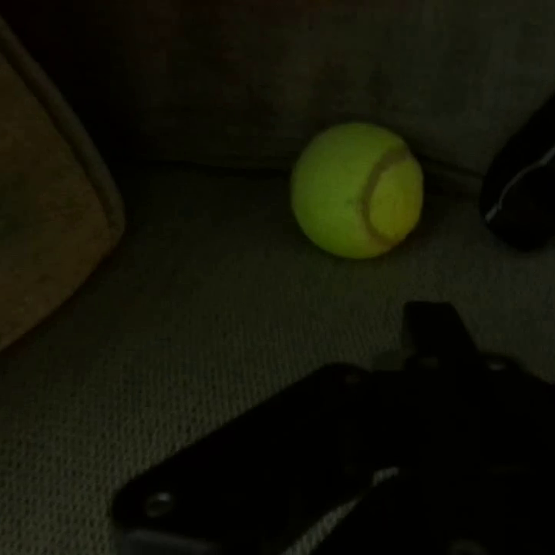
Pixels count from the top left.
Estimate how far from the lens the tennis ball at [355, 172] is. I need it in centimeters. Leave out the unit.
24
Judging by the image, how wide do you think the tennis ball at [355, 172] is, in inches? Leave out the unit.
2
